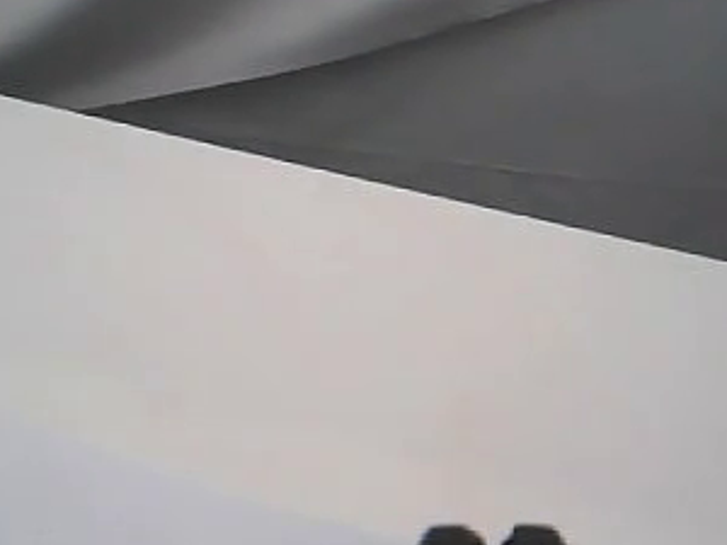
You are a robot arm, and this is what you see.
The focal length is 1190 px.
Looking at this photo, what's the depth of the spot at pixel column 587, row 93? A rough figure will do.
1013mm.

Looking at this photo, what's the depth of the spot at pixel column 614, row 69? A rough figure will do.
987mm.

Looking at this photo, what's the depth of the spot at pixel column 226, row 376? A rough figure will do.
639mm.

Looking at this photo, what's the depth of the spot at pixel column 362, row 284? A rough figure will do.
703mm.

